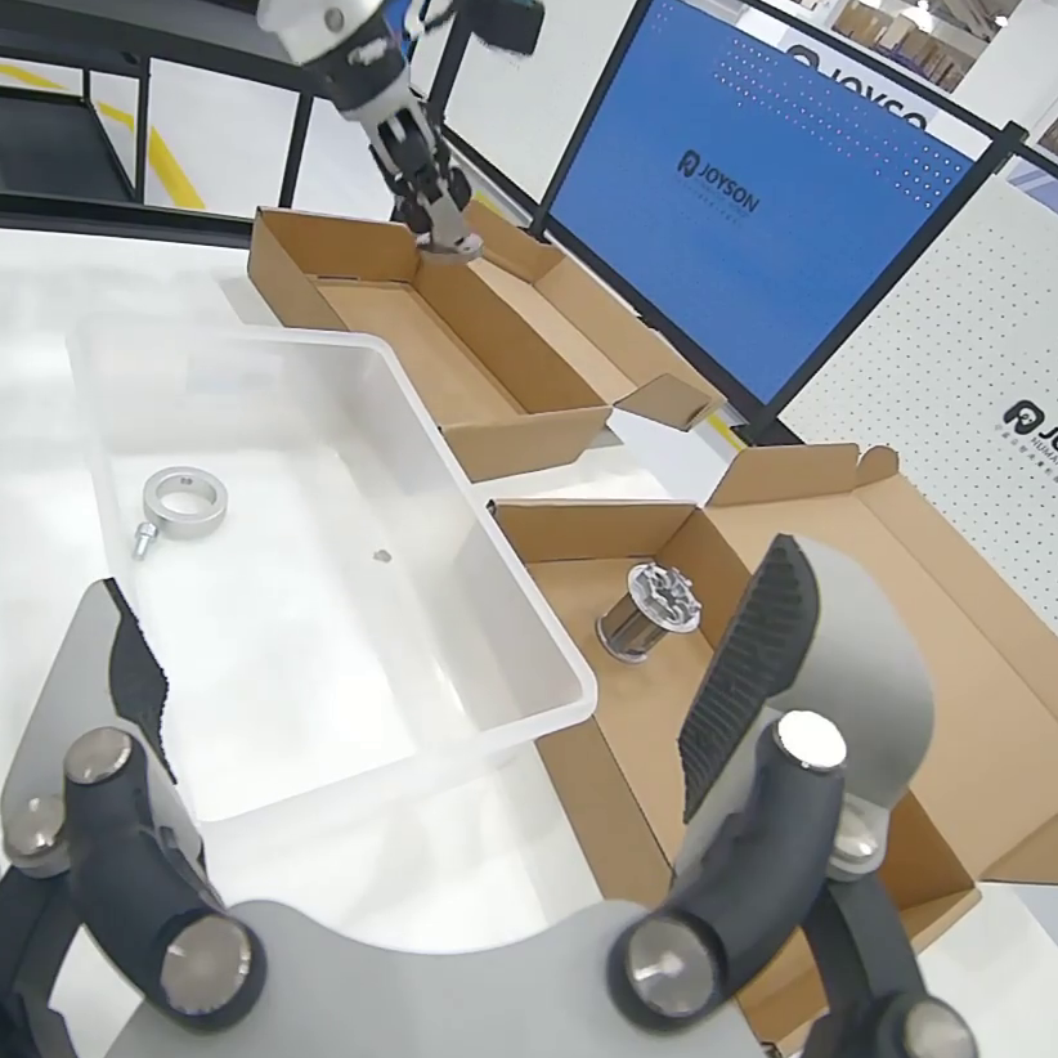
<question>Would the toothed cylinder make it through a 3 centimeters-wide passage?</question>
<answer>No.</answer>
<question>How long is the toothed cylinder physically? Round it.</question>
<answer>~7 centimeters.</answer>
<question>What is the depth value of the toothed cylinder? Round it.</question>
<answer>~42 centimeters.</answer>
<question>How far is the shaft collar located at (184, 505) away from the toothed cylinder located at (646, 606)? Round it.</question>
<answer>~30 centimeters.</answer>
